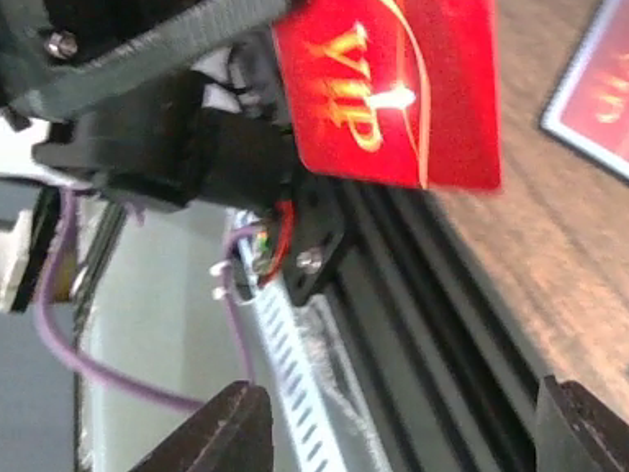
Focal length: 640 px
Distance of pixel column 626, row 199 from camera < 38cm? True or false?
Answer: True
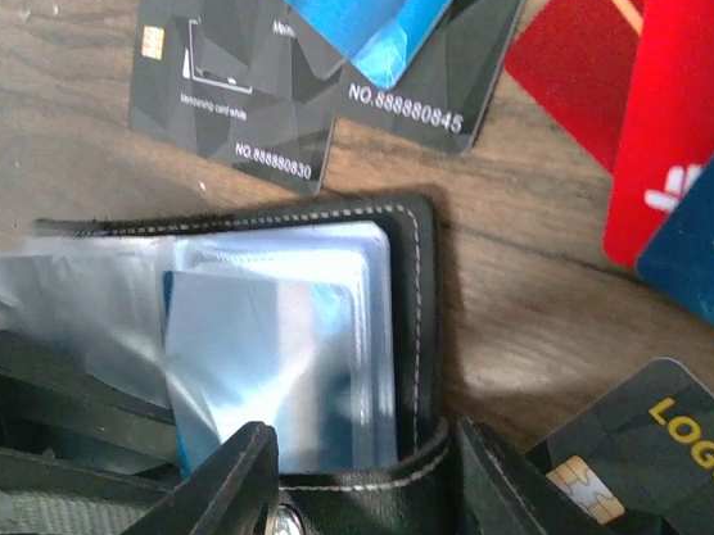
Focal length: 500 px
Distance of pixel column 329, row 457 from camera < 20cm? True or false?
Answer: True
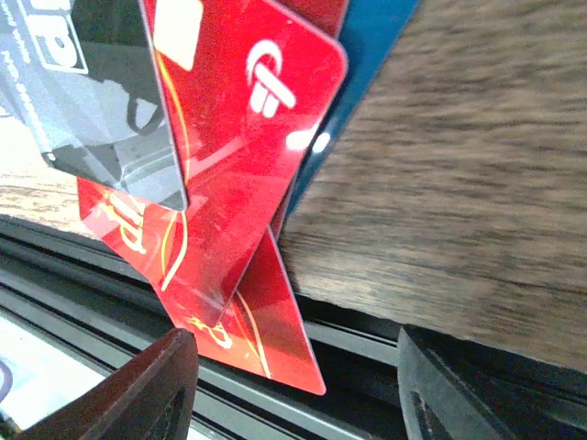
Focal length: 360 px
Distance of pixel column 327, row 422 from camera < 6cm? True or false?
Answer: False
